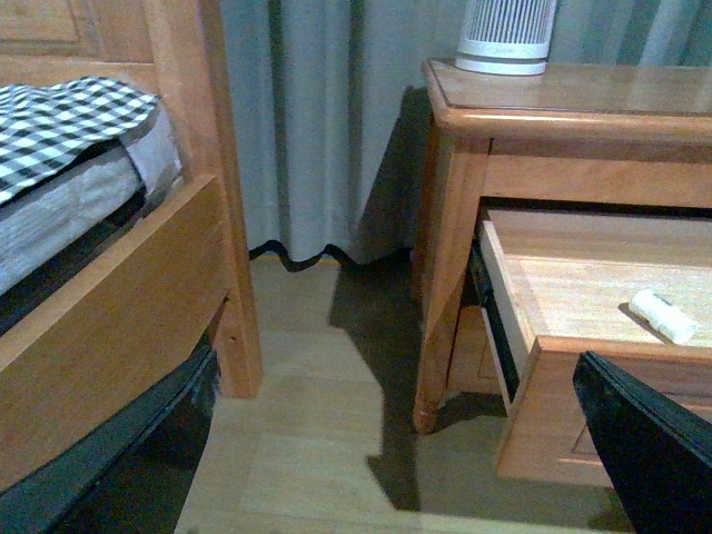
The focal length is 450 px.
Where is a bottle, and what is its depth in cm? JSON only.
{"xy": [664, 314], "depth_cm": 31.6}
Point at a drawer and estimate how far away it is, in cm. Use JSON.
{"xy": [556, 377], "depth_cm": 25.9}
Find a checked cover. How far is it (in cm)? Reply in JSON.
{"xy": [62, 124], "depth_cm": 36.9}
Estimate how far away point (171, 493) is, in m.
0.081
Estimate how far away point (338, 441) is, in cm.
67.0
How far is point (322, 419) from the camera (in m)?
0.703
